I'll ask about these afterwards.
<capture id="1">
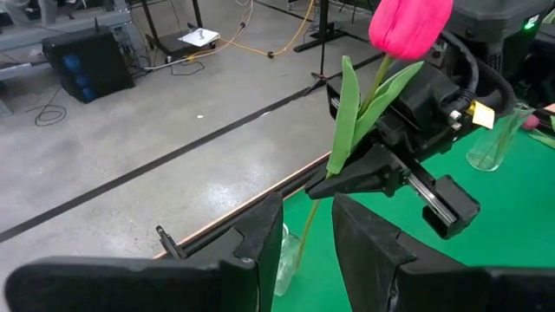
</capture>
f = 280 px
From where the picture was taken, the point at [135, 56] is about 2.73 metres away.
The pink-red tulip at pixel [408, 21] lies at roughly 0.15 metres from the camera.
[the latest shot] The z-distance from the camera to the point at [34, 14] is 2.28 metres.
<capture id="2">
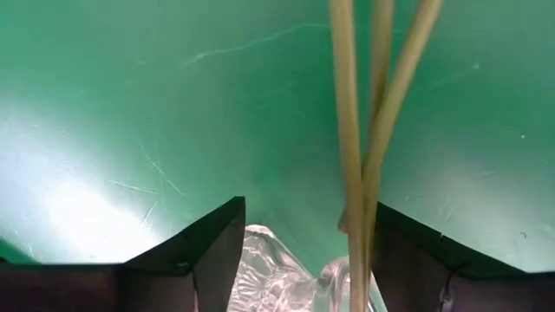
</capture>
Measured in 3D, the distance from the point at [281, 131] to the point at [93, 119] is 0.08 metres.
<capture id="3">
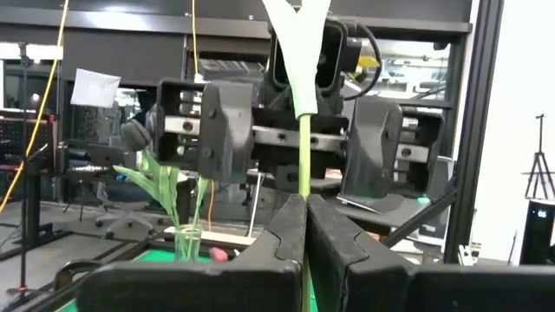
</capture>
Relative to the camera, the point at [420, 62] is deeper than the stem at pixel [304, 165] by 3.17 metres.
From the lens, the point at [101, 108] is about 3.17 metres away.
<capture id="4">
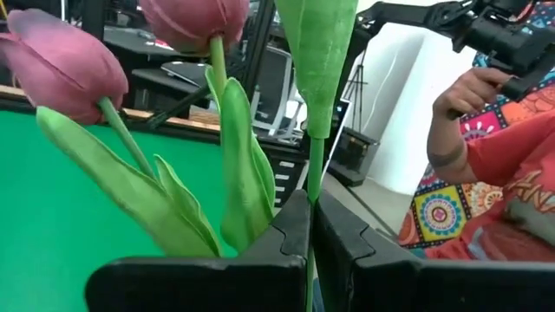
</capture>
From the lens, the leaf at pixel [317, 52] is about 0.09 metres away.
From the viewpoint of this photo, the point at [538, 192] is 0.49 metres away.
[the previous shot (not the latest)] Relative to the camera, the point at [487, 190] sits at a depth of 2.91 metres.
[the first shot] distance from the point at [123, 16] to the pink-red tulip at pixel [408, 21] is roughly 2.99 metres
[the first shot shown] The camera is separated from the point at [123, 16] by 2.48 metres.
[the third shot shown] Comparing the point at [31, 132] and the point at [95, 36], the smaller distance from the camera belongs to the point at [31, 132].
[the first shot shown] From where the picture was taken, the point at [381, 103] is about 0.20 metres away.
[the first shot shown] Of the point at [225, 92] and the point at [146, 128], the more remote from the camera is the point at [225, 92].
